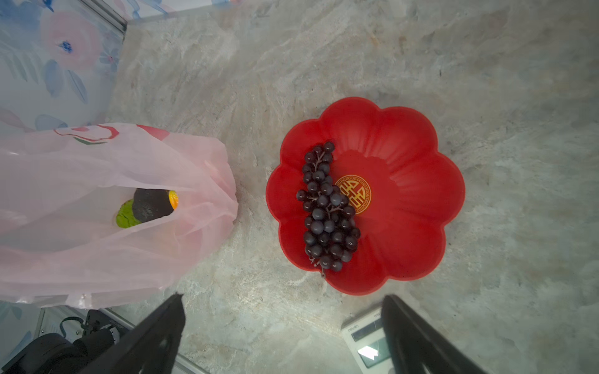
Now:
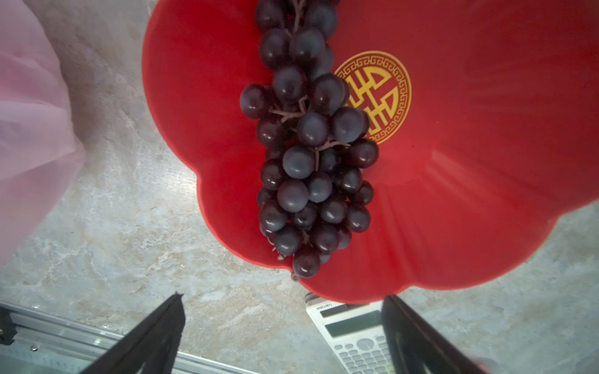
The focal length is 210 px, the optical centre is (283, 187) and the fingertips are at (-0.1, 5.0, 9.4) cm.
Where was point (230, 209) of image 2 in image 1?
[291, 241]
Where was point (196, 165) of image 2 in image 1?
[277, 220]
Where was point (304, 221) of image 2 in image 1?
[323, 241]
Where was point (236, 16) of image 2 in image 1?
[296, 172]
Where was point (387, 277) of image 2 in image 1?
[375, 276]
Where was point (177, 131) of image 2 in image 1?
[273, 206]
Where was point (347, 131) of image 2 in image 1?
[335, 200]
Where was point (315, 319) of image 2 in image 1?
[350, 345]
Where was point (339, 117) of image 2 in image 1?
[331, 195]
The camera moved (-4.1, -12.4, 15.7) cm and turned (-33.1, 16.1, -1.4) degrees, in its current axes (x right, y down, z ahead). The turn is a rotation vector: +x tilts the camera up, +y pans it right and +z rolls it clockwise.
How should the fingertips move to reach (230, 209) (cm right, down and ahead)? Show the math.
Match in image 1: (291, 241)
Lens distortion: small
Without the rotation = (291, 241) rotated by (33.1, -16.1, 1.4) degrees = (229, 114)
Parallax in y = 114 - 209 = -95 px
Pixels from centre = 114 - 187 = -73 px
Depth = (focal length · move down - pixels from centre · move ahead) / parallax = (210 · (-12.4) - (-73) · 15.7) / (-95) = (-2604 - (-1146.1)) / (-95) = -1457.9 / (-95) = 15.3 cm
Right of the camera = (x - centre x) · depth / focal length = (230 - 283) · 15.3 / 210 = -3.9 cm
Down from the camera = (y - centre y) · depth / focal length = (209 - 187) · 15.3 / 210 = 1.6 cm
From the fingertips = (right, down, depth) - fingertips = (-3.9, 1.6, 15.3) - (-0.1, 5.0, 9.4) = (-3.8, -3.4, 5.9) cm
Would closing now pinch that exact spot? no
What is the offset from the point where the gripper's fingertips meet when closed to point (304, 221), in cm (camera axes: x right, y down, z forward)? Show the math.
Match in image 1: (323, 241)
Lens distortion: small
Without the rotation = (323, 241) rotated by (33.1, -16.1, 1.4) degrees = (262, 115)
Parallax in y = 115 - 221 = -106 px
Pixels from centre = 115 - 187 = -72 px
Depth = (focal length · move down - pixels from centre · move ahead) / parallax = (210 · (-12.4) - (-72) · 15.7) / (-106) = (-2604 - (-1130.4)) / (-106) = -1473.6 / (-106) = 13.9 cm
Right of the camera ≈ 1.4 cm
Down from the camera ≈ 2.1 cm
From the fingertips = (right, down, depth) - fingertips = (1.4, 2.1, 13.9) - (-0.1, 5.0, 9.4) = (1.5, -2.9, 4.5) cm
Would closing now pinch that exact spot? no
